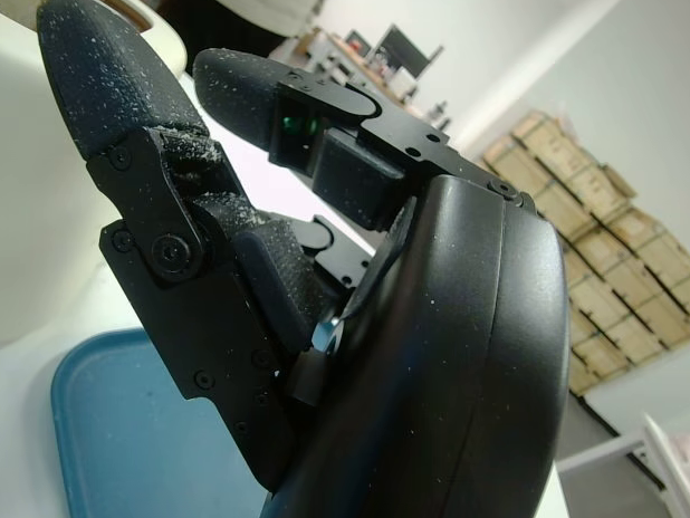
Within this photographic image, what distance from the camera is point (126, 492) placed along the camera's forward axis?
0.584ft

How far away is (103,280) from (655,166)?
3.477 meters

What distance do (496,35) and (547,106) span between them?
0.698 meters

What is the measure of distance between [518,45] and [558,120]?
66.4 cm

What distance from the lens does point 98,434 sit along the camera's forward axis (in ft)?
0.612

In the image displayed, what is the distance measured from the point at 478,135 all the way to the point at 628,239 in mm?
1415

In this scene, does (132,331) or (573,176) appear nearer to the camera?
(132,331)

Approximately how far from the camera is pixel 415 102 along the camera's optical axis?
303.7 cm

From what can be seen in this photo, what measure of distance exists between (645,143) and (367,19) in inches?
94.50

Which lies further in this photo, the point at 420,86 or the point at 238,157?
the point at 420,86

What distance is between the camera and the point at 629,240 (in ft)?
8.858

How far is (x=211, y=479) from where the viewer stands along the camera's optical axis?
21.0 centimetres

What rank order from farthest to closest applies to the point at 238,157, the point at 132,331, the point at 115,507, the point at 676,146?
the point at 676,146, the point at 238,157, the point at 132,331, the point at 115,507

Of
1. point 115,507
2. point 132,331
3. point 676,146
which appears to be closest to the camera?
point 115,507

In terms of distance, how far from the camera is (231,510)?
206 mm

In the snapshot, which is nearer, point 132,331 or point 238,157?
point 132,331

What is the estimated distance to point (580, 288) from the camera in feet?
9.701

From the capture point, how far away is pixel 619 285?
9.291 feet

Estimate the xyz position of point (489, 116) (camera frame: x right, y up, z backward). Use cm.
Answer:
(120.7, 119.2, -285.0)

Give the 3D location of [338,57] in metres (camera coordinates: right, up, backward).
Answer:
(-0.050, 1.620, -2.672)

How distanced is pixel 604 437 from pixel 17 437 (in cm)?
402.2

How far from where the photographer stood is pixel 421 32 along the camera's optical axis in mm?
2824

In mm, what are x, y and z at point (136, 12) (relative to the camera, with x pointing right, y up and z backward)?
(-136, 161, -208)
